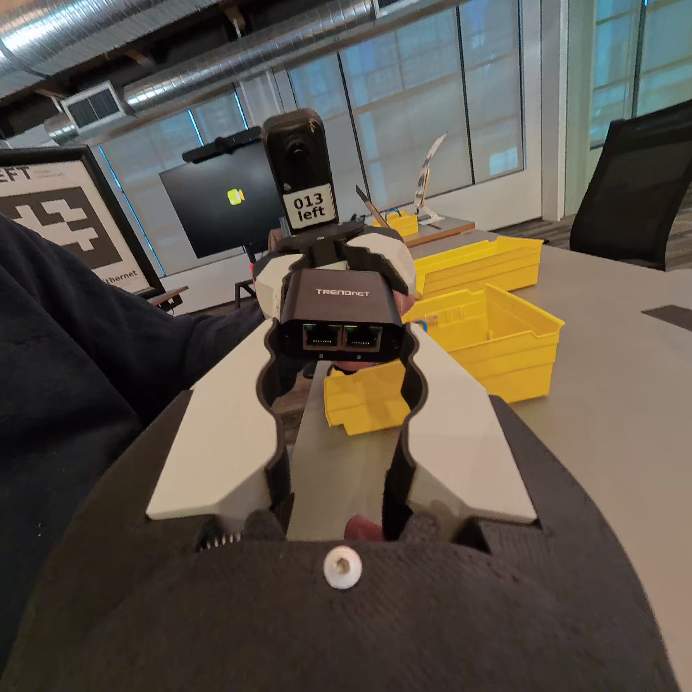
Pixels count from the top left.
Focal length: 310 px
[request] Can you tell how far the point at [385, 200] is from the camera, in feet? Format: JSON
[reply] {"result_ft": 16.0}
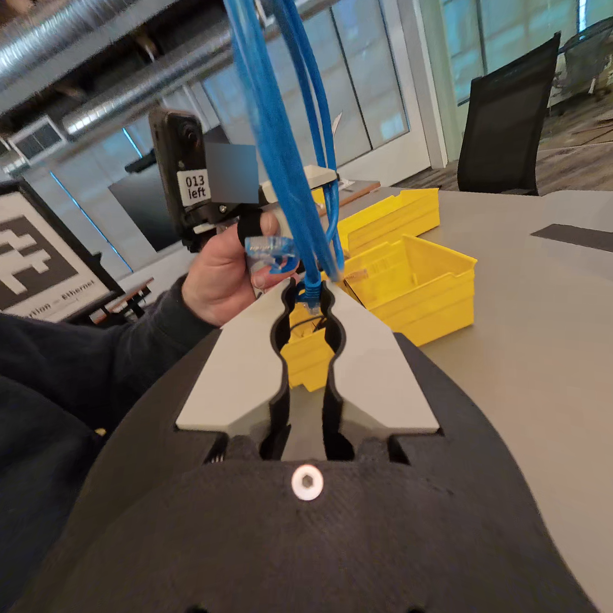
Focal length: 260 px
[request] Can you tell how far the point at [76, 170] is from the camera, in feet? Format: JSON
[reply] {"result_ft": 14.5}
